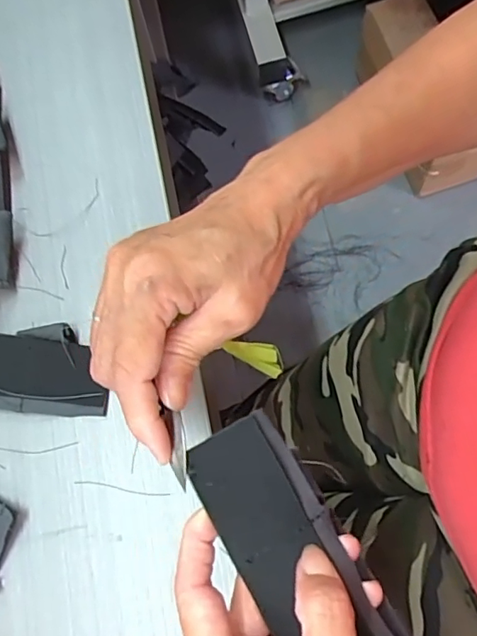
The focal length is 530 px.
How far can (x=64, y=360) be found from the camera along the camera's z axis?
1.060ft

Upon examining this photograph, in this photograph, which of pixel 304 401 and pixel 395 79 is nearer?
pixel 395 79

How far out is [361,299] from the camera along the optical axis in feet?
3.645

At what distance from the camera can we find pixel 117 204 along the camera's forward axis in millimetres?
368

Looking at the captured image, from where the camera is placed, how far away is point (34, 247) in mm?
360

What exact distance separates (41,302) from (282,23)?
1087mm

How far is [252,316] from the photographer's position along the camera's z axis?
228mm

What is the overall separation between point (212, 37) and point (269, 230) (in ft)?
4.453

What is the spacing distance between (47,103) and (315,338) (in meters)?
0.783

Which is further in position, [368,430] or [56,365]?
[368,430]

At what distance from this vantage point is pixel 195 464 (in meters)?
0.225

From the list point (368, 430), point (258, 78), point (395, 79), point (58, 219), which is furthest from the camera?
point (258, 78)

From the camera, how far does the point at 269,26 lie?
3.904 feet

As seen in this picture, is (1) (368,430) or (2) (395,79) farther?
(1) (368,430)

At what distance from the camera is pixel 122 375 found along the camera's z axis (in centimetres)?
21.1

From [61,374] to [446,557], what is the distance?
0.276m

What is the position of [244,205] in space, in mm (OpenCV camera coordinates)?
(2, -50, 240)

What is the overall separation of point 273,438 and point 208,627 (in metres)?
0.080

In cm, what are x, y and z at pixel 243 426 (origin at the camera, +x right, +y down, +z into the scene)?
(0.2, 4.8, 23.1)

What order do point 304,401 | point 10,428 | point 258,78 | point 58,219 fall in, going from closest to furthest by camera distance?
point 10,428 < point 58,219 < point 304,401 < point 258,78

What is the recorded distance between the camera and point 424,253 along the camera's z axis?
44.56 inches

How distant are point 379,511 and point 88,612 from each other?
0.230 meters

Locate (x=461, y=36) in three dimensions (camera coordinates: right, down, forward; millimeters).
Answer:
(111, -140, 278)
